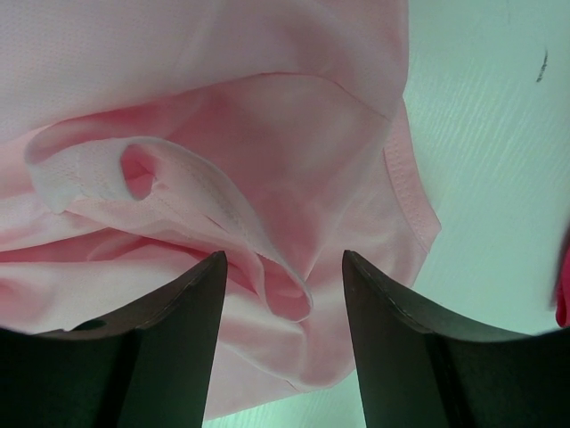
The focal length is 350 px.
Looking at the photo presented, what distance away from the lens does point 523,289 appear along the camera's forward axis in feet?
0.73

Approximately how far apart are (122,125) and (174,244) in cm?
6.9

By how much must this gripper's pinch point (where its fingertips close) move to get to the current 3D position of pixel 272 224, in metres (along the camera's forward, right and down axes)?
(0.026, -0.006, -0.015)

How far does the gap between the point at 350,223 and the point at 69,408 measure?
0.526 ft

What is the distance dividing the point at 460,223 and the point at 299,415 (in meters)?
0.21

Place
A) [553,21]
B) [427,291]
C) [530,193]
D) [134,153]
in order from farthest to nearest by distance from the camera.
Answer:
[427,291] > [530,193] > [553,21] > [134,153]

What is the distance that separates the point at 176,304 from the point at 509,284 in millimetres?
216

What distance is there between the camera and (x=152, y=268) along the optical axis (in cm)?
17.2

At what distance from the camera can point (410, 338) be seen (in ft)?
0.23

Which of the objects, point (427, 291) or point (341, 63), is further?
point (427, 291)

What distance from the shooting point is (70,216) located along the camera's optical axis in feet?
0.53

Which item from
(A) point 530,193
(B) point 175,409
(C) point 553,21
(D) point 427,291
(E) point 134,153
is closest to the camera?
(B) point 175,409

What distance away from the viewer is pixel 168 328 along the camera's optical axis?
80 mm

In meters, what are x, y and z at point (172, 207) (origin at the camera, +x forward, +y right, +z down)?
(0.168, -0.055, -0.006)

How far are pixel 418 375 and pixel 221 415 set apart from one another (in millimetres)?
273

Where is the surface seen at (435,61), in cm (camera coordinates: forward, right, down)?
(15.4, 6.7, -7.0)

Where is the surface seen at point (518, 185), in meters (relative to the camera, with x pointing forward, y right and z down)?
(0.185, 0.125, -0.018)

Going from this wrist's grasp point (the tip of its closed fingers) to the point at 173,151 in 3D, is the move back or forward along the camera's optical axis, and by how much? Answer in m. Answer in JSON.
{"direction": "back", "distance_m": 0.027}

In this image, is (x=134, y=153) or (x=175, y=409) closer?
(x=175, y=409)

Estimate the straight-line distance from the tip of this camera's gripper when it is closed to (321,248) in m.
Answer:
0.04

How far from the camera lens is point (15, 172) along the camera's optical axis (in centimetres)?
14.7

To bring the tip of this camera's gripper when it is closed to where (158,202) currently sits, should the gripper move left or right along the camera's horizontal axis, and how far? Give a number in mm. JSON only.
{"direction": "left", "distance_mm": 59}

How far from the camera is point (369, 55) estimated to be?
0.14 metres

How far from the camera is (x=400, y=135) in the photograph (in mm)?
169

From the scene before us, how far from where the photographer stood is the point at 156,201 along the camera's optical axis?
165 mm

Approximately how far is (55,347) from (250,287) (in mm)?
144
